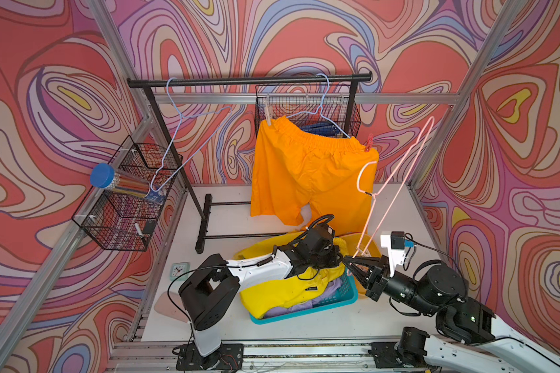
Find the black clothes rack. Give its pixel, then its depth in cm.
(206, 235), 104.3 cm
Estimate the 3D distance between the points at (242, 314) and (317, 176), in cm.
50.0
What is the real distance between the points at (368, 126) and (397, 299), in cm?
76.1
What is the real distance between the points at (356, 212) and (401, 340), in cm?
40.7
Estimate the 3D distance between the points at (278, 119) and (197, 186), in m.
0.682
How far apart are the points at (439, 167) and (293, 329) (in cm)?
90.9
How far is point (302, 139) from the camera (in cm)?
76.4
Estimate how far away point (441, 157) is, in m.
1.048
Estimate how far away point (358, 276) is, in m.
0.566
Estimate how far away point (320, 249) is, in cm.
67.5
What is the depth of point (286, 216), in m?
1.077
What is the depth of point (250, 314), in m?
0.730
